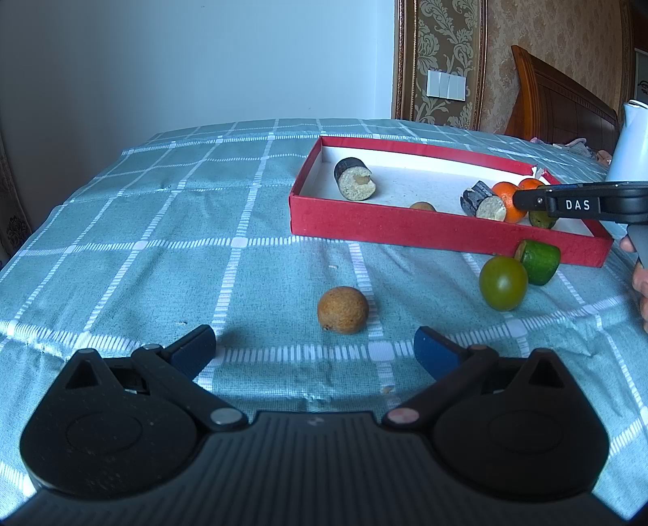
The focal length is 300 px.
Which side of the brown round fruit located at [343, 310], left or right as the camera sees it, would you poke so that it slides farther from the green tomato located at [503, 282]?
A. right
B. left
A. right
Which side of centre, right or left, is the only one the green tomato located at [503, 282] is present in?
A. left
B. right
B. right
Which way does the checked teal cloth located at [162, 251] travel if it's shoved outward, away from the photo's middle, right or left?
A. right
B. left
B. left
